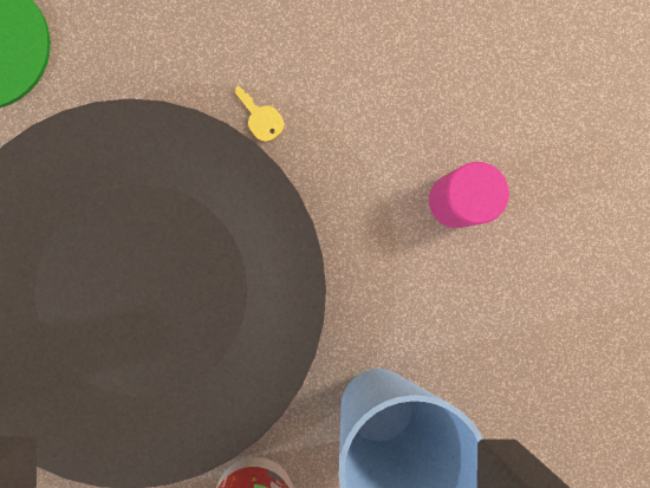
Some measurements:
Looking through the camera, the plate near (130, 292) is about 31.1 cm away.
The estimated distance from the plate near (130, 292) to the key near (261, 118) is 15.6 cm.
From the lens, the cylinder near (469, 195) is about 29.2 cm away.
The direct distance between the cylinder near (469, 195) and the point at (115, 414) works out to 28.3 cm.
